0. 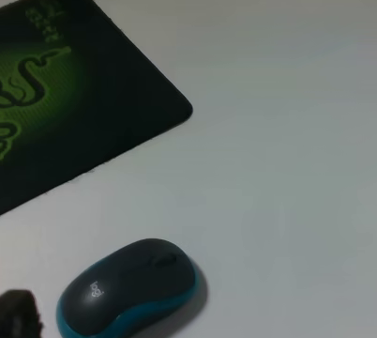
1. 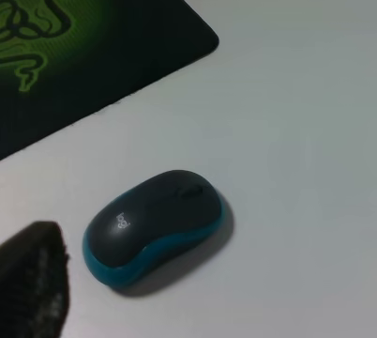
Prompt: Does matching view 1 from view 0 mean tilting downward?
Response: yes

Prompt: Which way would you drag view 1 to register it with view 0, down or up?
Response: down

